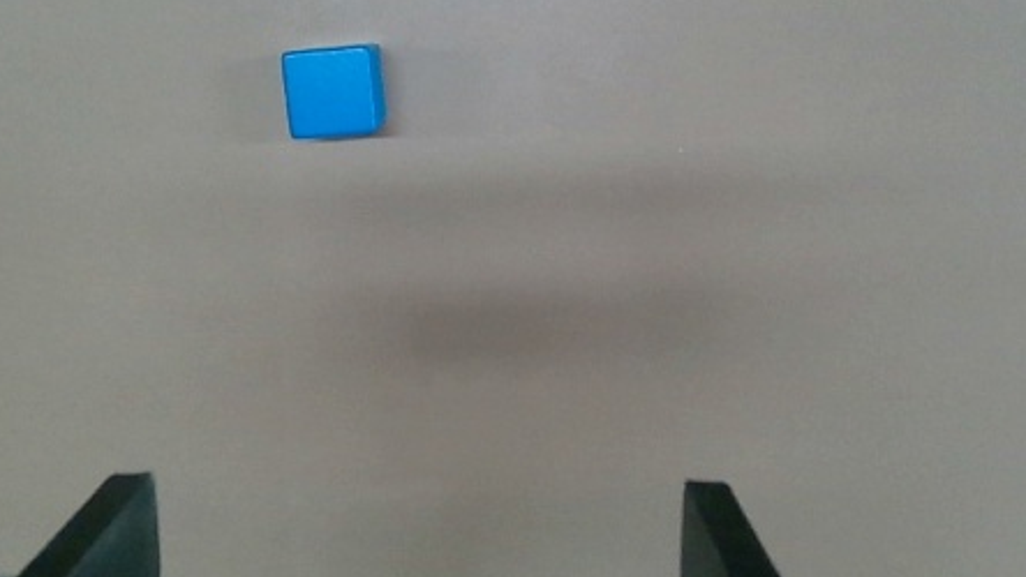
**The blue block seen at x=336, y=93 — how wide is it in reality? Answer in a sentence.**
A grasp on the blue block seen at x=336, y=93 requires a jaw opening of about 5.6 cm.

